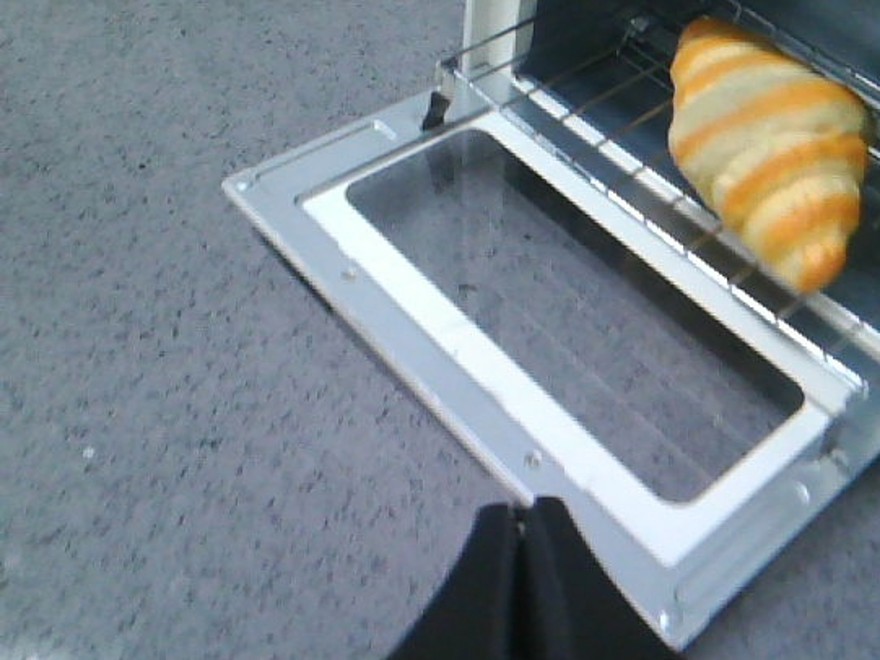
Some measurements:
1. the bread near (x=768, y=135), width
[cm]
9.0
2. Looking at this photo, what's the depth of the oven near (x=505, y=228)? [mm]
417
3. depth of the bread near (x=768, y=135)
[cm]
32.1
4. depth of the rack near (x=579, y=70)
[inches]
18.0
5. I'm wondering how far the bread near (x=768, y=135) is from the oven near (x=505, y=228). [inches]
5.8
